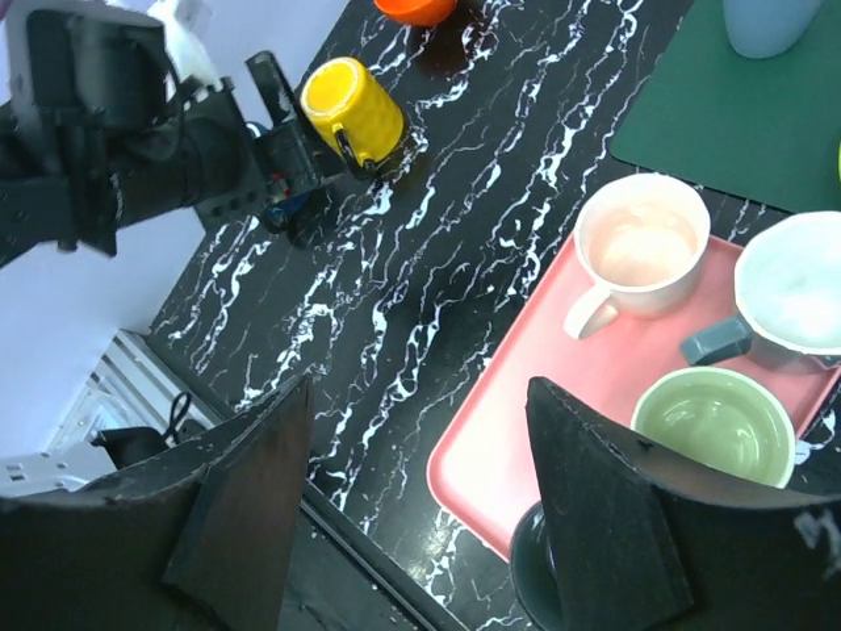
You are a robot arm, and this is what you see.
Tell the distance of the fingers tips to the yellow mug at pixel [348, 108]. [centimetres]
Answer: 44.8cm away.
Tell the distance of the fingers tips to the light green mug at pixel [707, 413]. [centimetres]
Answer: 31.1cm away.
Tell the distance of the fingers tips to the pink tray at pixel [480, 472]. [centimetres]
Answer: 31.8cm away.
